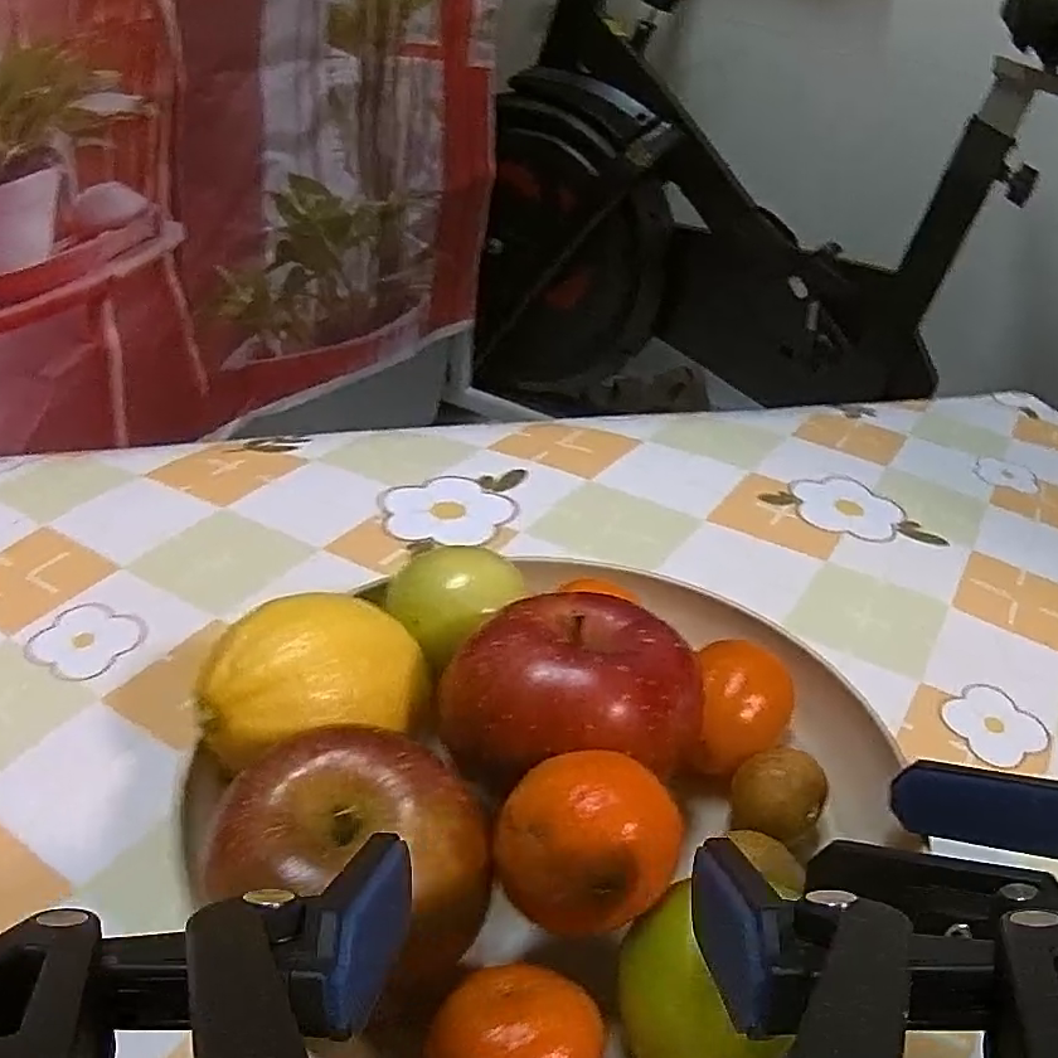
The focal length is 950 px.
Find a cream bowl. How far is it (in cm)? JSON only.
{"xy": [869, 717], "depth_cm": 26.6}
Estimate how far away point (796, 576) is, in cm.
36.9
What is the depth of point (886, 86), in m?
1.159
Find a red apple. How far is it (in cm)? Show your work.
Position in the image: (573, 685)
Edge pixels: (436, 685), (702, 683)
Apparent span = sqrt((702 - 436)**2 + (685 - 683)**2) = 266 px
True span ~ 6.7 cm
Depth = focal length * true span / apparent span = 950 * 6.7 / 266 = 23.9 cm
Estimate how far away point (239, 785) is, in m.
0.188
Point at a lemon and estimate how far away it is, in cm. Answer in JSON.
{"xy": [309, 679], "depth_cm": 22.1}
